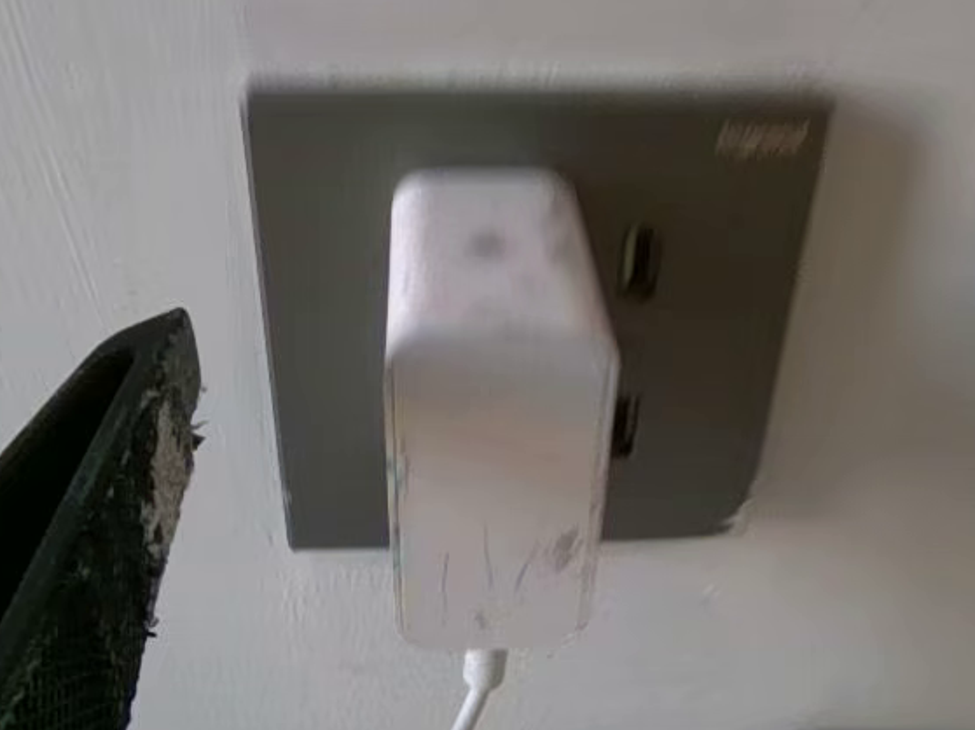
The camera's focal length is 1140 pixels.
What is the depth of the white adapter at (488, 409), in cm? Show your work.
Actual span ~ 2.9 cm
Opposite edges: (385, 409), (612, 409)
Span in the image = 612 - 385 = 227 px
Distance from the camera = focal length * actual span / span in the image = 1140 * 2.9 / 227 = 14.6 cm
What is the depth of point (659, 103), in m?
0.169
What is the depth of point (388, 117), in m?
0.168
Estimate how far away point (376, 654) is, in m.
0.245
